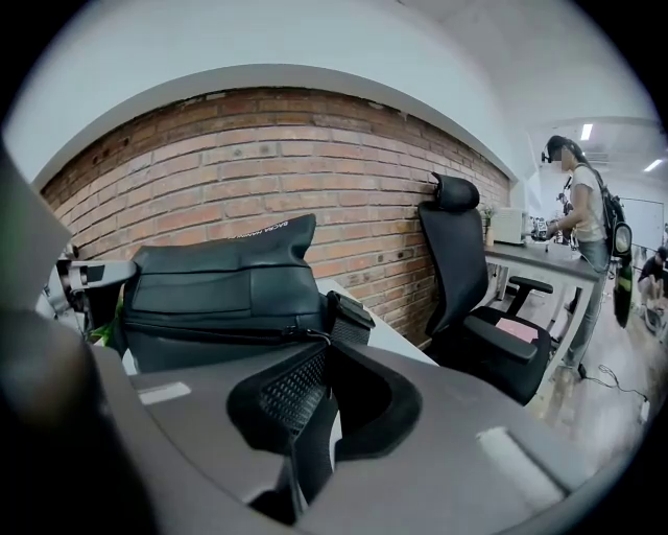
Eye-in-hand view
What's the depth to the chair at (474, 301)?
approximately 62.9 cm

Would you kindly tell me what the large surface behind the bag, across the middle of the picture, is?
It is a wall of exposed reddish-brown bricks.

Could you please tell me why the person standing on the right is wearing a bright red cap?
The cap worn by the person standing on the right is actually dark, not bright red.

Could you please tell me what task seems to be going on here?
A gripper appears to be working near a black bag, perhaps to handle it or its zipper.

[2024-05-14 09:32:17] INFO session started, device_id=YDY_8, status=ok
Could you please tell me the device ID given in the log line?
YDY_8

